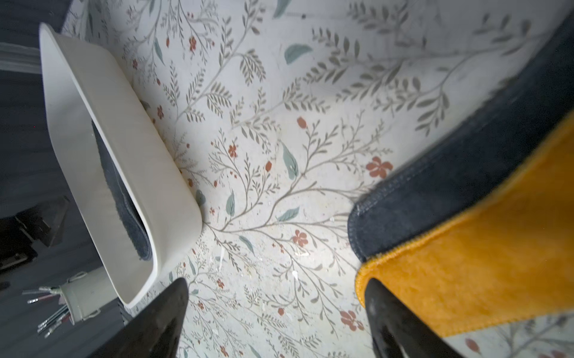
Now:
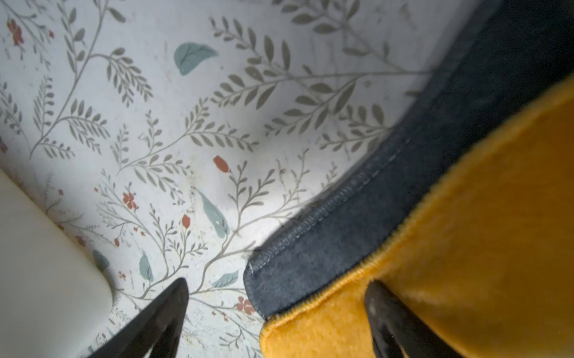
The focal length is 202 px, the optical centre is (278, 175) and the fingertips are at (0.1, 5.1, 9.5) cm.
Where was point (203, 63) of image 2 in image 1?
[302, 56]
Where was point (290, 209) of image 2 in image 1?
[346, 155]
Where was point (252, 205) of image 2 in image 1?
[319, 152]
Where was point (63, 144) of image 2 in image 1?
[199, 111]
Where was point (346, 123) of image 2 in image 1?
[393, 90]
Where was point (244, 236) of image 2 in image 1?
[308, 177]
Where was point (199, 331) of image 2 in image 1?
[259, 262]
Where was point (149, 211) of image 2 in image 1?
[244, 159]
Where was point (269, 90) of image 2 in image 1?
[342, 71]
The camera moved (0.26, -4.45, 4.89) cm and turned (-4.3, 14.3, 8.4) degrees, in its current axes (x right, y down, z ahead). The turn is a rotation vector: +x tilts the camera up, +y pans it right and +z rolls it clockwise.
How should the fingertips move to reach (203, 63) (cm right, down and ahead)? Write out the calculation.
In image 1: (302, 56)
Lens distortion: small, but non-square pixels can throw off triangulation
Depth by eye ≈ 9.0 cm
Right of the camera ≈ -3.3 cm
Down from the camera ≈ -4.7 cm
Offset = (right, down, depth) - fingertips = (-3.3, -4.7, 9.0) - (0.1, 5.1, 9.5) = (-3.4, -9.8, -0.5) cm
If I closed now, would that point be between the fingertips? no
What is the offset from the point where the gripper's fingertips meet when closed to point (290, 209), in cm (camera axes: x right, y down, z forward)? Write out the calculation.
In image 1: (346, 155)
Lens distortion: small
With the camera's turn undone = (346, 155) rotated by (4.3, -14.3, -8.4) degrees = (289, 135)
Parallax in y = 135 - 209 = -74 px
Pixels from centre = 135 - 175 = -40 px
Depth = (focal length · move down - pixels from centre · move ahead) / parallax = (202 · (-4.45) - (-40) · 4.89) / (-74) = (-898.9 - (-195.6)) / (-74) = -703.3 / (-74) = 9.5 cm
Right of the camera = (x - centre x) · depth / focal length = (290 - 278) · 9.5 / 202 = 0.6 cm
Down from the camera = (y - centre y) · depth / focal length = (209 - 175) · 9.5 / 202 = 1.6 cm
Offset = (right, down, depth) - fingertips = (0.6, 1.6, 9.5) - (0.1, 5.1, 9.5) = (0.5, -3.5, 0.0) cm
If I closed now, would that point be between the fingertips? no
